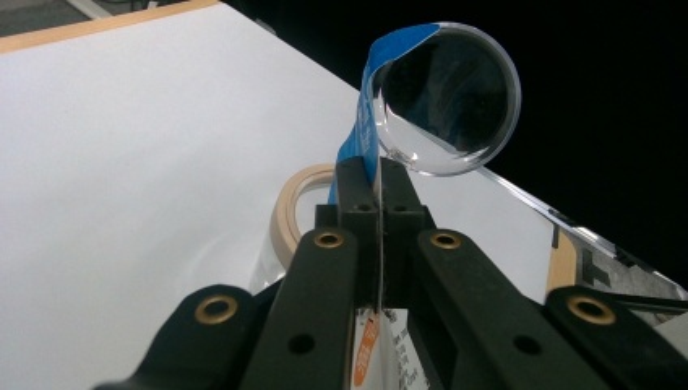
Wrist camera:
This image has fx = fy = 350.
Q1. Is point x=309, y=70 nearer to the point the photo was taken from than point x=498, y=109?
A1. no

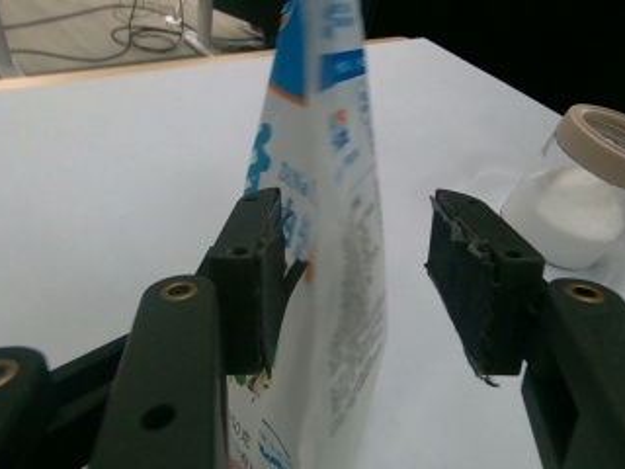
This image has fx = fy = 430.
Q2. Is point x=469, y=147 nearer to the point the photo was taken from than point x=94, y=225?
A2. no

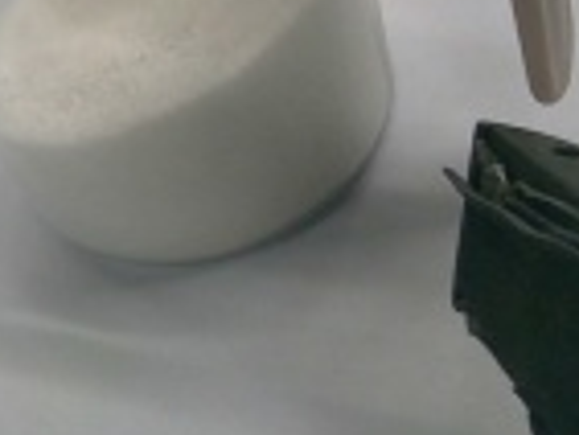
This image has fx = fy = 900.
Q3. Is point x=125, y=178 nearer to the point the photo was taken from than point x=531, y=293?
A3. no

